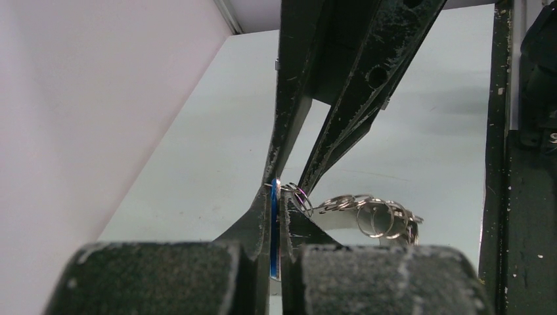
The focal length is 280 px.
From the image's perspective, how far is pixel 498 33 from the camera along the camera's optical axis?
530 mm

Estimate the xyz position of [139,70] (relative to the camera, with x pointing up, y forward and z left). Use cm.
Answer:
(21.1, 67.8, 34.0)

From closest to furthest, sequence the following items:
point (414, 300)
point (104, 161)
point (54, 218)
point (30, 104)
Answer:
point (414, 300)
point (30, 104)
point (54, 218)
point (104, 161)

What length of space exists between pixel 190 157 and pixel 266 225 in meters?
0.607

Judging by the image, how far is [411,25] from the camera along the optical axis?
10.9 centimetres

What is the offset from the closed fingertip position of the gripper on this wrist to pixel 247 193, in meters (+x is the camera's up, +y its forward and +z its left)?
(-0.049, 0.396, 0.061)

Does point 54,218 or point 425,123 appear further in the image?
point 54,218

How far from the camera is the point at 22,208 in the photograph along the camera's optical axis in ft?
1.686

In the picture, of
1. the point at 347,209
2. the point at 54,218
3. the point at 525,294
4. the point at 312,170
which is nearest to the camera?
the point at 312,170

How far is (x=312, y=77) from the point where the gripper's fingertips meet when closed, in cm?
6.6

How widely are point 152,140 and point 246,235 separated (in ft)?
2.368

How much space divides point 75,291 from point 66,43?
69.0 centimetres

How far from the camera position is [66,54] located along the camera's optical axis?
54.7 cm

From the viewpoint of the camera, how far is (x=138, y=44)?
2.190ft

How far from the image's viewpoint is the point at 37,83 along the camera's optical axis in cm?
51.3

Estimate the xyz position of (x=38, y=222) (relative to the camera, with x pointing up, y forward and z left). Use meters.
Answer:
(-0.125, 0.537, 0.465)

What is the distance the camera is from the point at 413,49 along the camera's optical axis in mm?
115

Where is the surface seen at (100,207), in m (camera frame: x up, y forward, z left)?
(-0.111, 0.634, 0.406)

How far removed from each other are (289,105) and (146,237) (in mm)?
552

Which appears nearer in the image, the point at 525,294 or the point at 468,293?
the point at 468,293

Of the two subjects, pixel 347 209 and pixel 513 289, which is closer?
pixel 513 289

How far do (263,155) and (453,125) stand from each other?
346 mm

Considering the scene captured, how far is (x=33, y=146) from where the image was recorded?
51.8 centimetres

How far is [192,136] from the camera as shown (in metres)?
0.699

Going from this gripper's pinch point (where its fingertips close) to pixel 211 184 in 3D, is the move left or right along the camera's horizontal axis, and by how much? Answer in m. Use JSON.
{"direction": "left", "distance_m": 0.142}

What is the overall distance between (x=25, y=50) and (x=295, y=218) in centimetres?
63.9

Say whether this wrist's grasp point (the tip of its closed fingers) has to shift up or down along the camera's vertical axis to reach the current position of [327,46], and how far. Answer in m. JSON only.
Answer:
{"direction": "up", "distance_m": 0.078}
